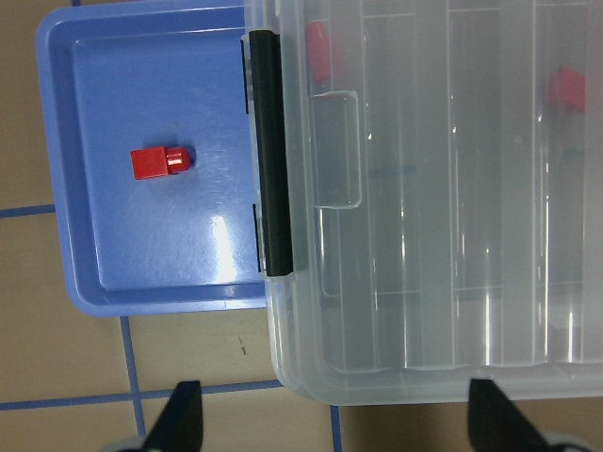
the spot at <203, 72> observed depth:
48.0 cm.
lens-to-spot at <96, 157> distance:
49.5 cm.
the spot at <229, 227> z-depth:
50.0 cm.
the spot at <187, 244> camera depth:
50.3 cm.
